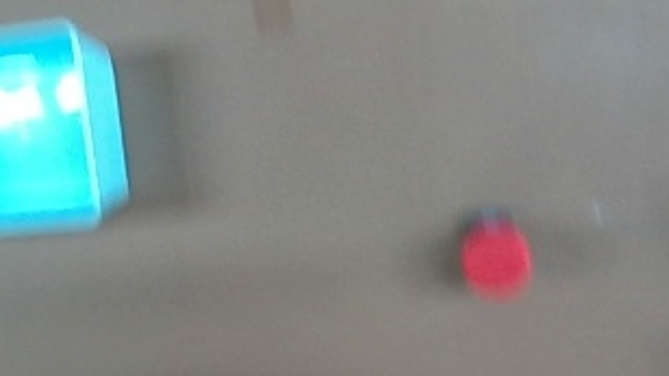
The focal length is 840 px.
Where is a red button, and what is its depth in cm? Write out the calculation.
Pixel: (494, 242)
Edge pixels: (496, 220), (496, 298)
Size in pixels = 298 - 220 = 78 px
Actual size: about 4.4 cm
Depth = focal length * actual size / size in pixels = 840 * 4.4 / 78 = 47.4 cm
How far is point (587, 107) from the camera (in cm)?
52.9
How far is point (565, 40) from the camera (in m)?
0.525
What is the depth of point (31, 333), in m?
0.577
